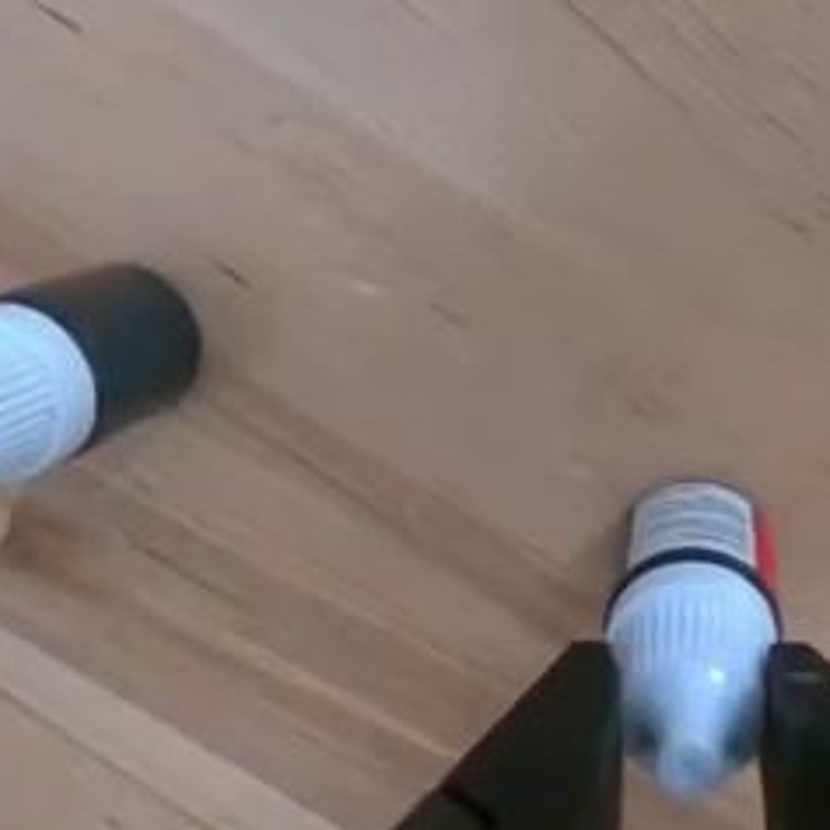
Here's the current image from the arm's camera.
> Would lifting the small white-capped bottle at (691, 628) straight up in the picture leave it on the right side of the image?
Yes
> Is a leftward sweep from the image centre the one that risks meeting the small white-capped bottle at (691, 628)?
No
